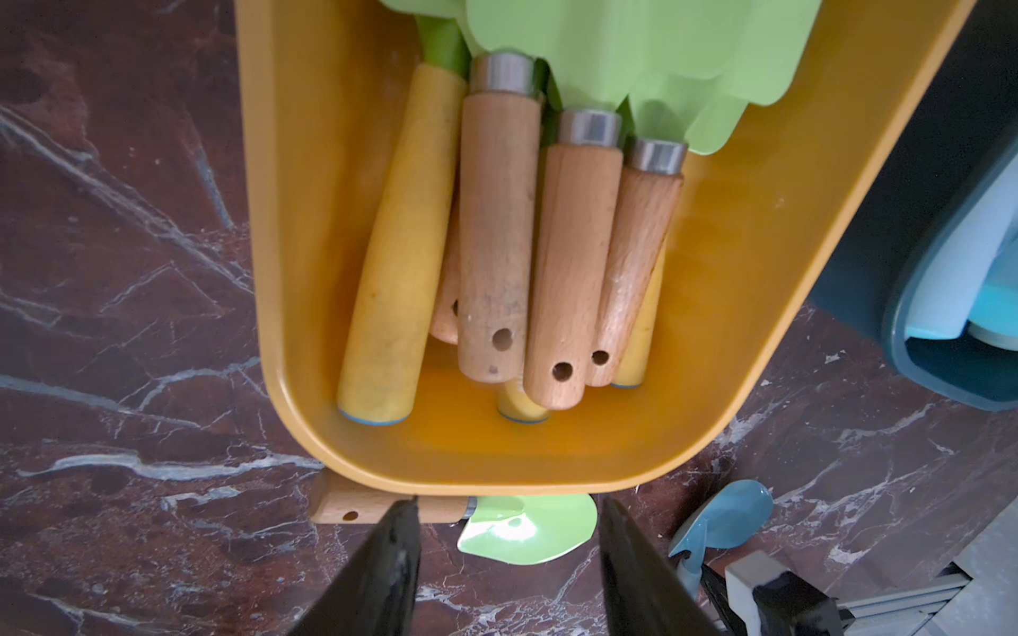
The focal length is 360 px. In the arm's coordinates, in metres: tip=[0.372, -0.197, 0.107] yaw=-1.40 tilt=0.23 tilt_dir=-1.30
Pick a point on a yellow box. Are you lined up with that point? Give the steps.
Yellow box: pixel (772, 197)
Going straight down, the gripper lands at: (465, 339)
Offset right in the picture ≈ 0.112 m
Offset up in the picture ≈ 0.067 m
Picture right, in the arm's axes = (cos(yaw), sin(yaw)) = (cos(-1.40), sin(-1.40)) = (0.170, -0.985)
Picture up, in the arm's axes = (-sin(yaw), cos(yaw)) = (0.985, 0.170)
Move = offset right × picture right + offset up × picture up = 0.112 × (0.170, -0.985) + 0.067 × (0.985, 0.170) = (0.085, -0.099) m
Target = tip + move = (0.372, -0.197) + (0.085, -0.099) = (0.457, -0.296) m
Distance to move = √(0.085² + (-0.099)²) = 0.130 m
Lined up (within 0.02 m)? 0.130 ≥ 0.02, so no
